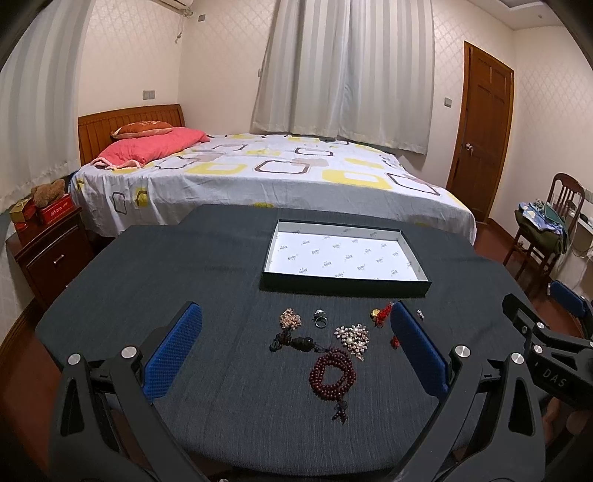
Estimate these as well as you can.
Question: please estimate depth for the point at (357,67)
Answer: Approximately 5 ft

Question: Determine whether the point at (260,375) or the dark worktop at (208,260) is closer to the camera.
Answer: The point at (260,375)

Question: What depth would a depth sensor at the camera report for the point at (375,62)?
Answer: Approximately 5 ft

Question: Estimate the distance from the camera to the point at (437,125).
Answer: Approximately 6 ft

Question: If I'm looking through this camera, how far away is the point at (220,90)?
Answer: Approximately 6 ft

